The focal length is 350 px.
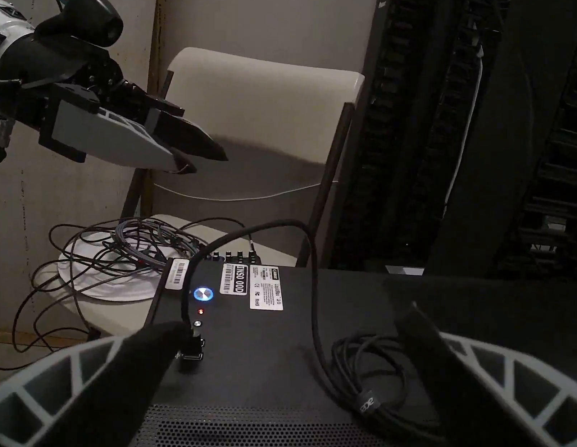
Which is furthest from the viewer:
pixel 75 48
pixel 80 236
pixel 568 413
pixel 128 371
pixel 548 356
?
pixel 80 236

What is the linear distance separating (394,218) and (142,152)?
1051 millimetres

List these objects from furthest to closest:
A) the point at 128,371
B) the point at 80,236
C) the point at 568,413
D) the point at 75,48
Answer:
1. the point at 80,236
2. the point at 75,48
3. the point at 128,371
4. the point at 568,413

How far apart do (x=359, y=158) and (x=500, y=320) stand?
0.81 m

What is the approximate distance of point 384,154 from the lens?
1.10m

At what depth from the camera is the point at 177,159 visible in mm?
216

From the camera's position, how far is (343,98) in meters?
0.74

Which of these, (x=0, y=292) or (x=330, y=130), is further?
(x=0, y=292)

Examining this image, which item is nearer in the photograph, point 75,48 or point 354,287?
point 75,48

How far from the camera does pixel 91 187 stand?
0.92 m

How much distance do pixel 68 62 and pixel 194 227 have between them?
69.6 cm

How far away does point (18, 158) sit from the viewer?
866mm

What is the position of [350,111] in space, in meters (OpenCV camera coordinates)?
(0.129, -0.236, 0.728)

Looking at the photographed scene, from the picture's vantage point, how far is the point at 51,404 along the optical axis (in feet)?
0.22

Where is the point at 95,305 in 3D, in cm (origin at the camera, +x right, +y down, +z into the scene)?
(-33.6, 14.1, 58.0)

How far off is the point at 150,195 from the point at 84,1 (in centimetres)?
83.5

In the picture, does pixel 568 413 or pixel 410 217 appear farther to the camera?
pixel 410 217

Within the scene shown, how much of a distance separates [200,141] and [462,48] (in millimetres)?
958

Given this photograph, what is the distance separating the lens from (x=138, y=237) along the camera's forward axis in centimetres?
74.4

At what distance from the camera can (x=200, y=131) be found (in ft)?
0.99

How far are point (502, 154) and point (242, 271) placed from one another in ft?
1.18

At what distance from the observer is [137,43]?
854 mm

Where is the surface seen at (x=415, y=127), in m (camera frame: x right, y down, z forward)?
(0.379, -0.289, 1.028)
